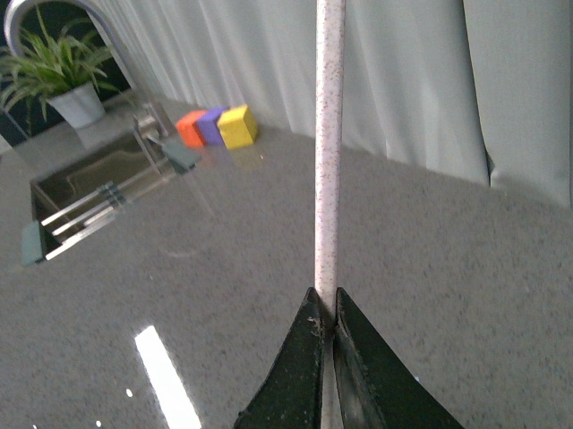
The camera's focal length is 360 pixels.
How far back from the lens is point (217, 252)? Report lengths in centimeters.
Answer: Around 48.6 cm.
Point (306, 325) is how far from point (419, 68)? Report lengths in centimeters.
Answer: Close to 39.6 cm.
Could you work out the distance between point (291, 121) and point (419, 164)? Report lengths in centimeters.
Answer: It comes to 29.6 cm.
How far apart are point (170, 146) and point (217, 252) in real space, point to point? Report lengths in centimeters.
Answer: Looks like 50.1 cm.
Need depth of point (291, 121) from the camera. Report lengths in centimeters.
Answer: The camera is 69.7 cm from point (291, 121).
